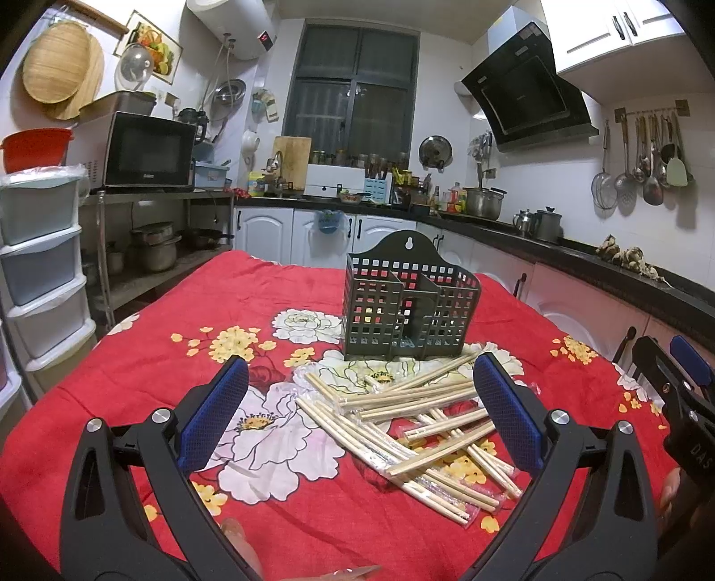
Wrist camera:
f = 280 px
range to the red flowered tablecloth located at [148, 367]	9.4 inches
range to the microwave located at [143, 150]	25.9 inches
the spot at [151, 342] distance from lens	11.2 inches
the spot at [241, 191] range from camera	65.6 inches
